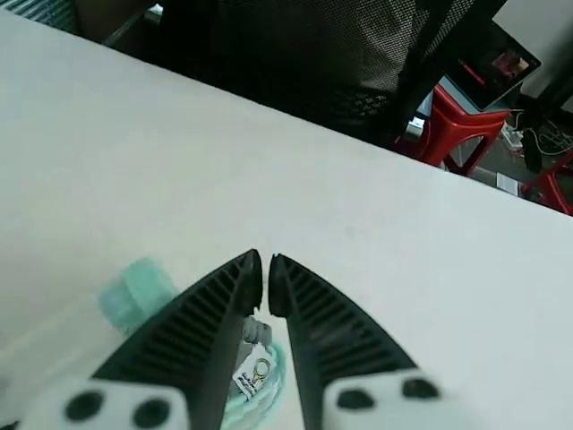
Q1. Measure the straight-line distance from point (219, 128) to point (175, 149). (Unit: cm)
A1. 5.6 cm.

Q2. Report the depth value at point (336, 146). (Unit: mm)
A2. 441 mm.

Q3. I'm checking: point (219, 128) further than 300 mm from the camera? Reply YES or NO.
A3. YES.

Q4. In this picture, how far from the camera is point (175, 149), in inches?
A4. 15.0 in.

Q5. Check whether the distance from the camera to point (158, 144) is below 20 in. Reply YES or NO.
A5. YES.

